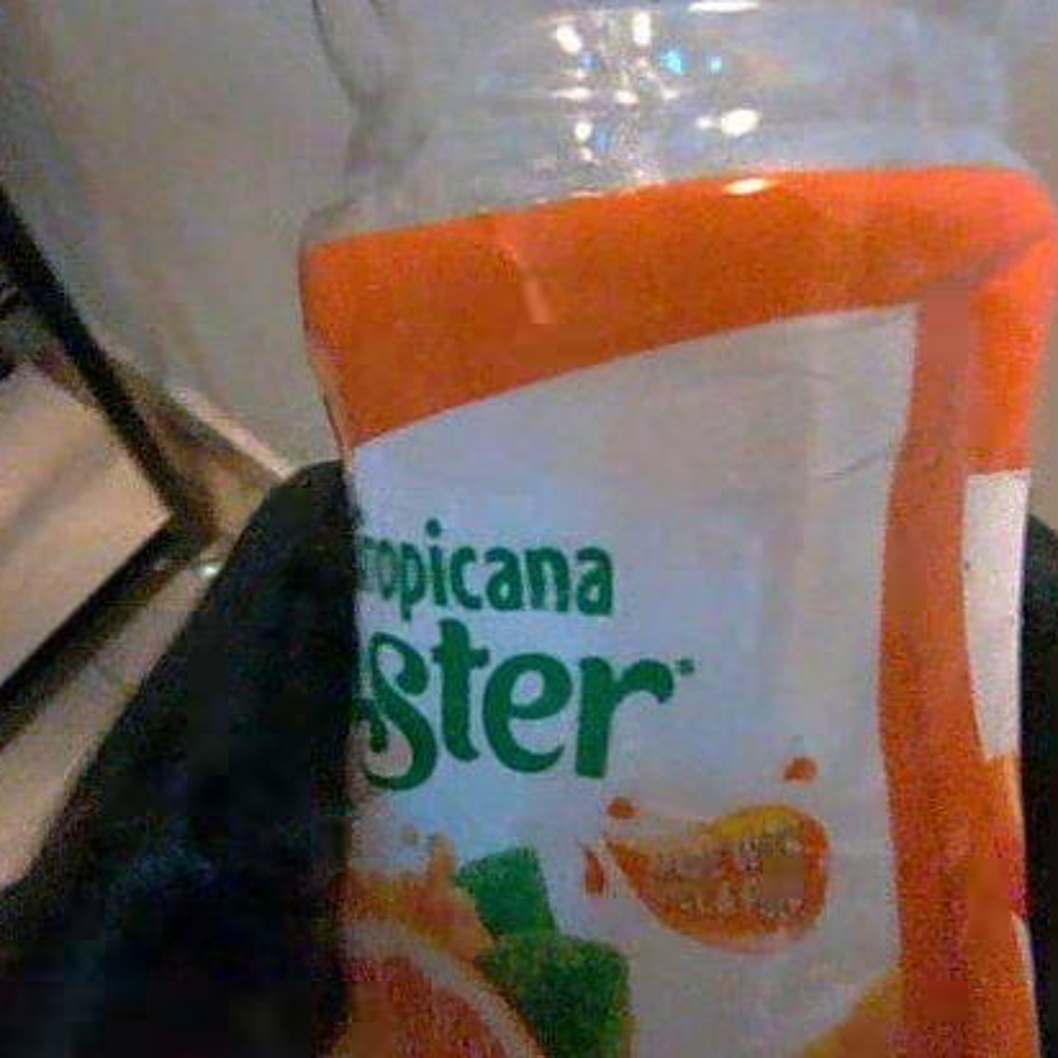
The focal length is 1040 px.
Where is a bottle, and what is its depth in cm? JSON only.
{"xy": [679, 278], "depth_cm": 5.8}
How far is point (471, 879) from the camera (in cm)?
6.5
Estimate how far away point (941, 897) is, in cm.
6.4
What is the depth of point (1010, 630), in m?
0.065
